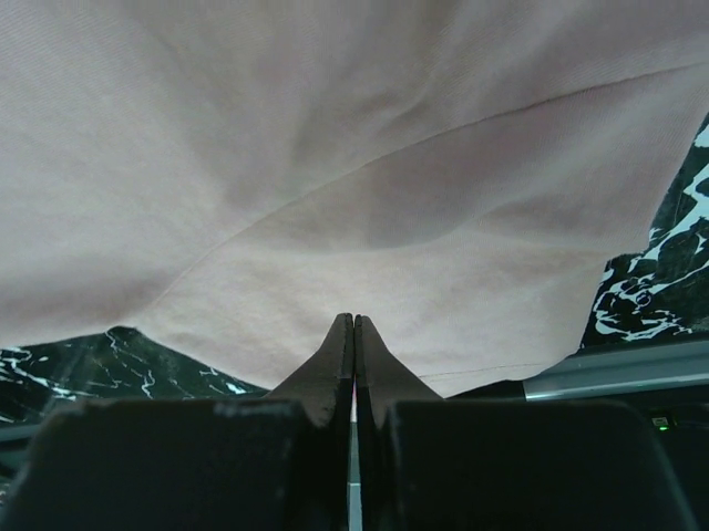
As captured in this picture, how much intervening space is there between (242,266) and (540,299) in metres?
0.124

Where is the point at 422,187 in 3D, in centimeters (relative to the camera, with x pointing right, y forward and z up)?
(2.1, 14.1, 2.7)

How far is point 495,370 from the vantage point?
0.754 feet

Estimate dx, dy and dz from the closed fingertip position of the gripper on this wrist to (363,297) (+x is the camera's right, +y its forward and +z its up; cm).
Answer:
(0.4, 3.7, 0.8)

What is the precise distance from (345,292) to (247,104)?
0.284ft

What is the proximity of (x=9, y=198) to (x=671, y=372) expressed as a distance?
31.4 cm

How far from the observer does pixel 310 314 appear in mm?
194

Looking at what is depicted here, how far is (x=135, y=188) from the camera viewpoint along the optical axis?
0.485ft

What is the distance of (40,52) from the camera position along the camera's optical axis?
0.116 meters

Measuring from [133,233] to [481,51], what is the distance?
134mm

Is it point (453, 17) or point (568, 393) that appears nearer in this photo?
point (453, 17)

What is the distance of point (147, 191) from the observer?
149mm

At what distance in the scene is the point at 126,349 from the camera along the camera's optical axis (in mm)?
233

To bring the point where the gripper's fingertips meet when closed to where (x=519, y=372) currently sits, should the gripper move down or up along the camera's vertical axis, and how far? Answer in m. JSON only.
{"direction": "down", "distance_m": 0.036}

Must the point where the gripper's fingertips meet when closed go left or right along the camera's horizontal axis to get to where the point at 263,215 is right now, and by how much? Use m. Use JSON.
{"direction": "left", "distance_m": 0.032}

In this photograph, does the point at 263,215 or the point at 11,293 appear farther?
the point at 11,293

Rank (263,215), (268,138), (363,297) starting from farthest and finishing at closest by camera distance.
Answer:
(363,297), (263,215), (268,138)

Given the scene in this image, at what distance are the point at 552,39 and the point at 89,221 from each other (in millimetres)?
162

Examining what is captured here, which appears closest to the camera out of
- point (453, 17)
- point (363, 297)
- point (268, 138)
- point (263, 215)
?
point (453, 17)

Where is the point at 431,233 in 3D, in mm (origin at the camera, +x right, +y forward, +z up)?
(26, 156, 13)

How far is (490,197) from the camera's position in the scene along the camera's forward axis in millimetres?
142

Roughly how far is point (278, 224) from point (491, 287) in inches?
3.48

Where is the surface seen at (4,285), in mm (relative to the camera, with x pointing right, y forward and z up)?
(-154, 187, -7)

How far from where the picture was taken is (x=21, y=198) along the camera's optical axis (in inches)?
6.00

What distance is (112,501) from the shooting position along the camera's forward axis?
0.030 m

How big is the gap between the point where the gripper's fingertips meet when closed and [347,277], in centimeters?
3.2

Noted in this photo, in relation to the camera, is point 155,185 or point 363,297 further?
point 363,297
